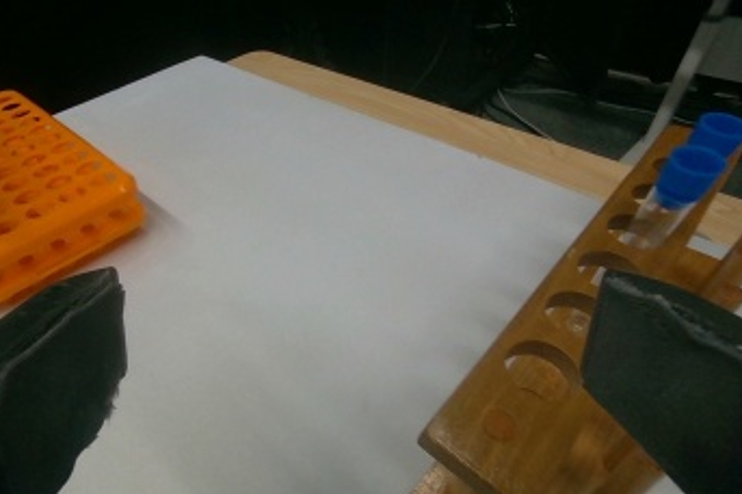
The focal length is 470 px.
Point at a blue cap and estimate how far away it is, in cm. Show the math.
Position in the image: (695, 165)
Edges: (667, 161), (707, 192)
Apparent size = √((707 - 667)² + (192 - 161)²) = 51 px
Actual size ≈ 1.7 cm
Distance from the camera = focal length · actual size / apparent size = 470 · 1.7 / 51 = 15.7 cm
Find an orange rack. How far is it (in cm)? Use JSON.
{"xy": [42, 198], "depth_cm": 31.3}
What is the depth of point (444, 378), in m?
0.249
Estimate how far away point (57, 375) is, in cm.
6.6
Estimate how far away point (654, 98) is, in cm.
170.3
